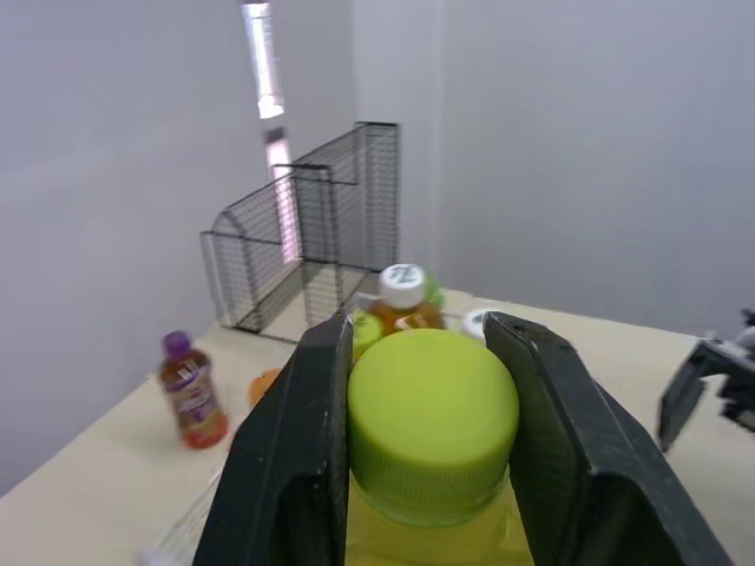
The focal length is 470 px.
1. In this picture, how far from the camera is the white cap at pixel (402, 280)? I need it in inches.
12.3 inches.
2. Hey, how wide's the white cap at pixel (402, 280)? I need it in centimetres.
3.1 centimetres.
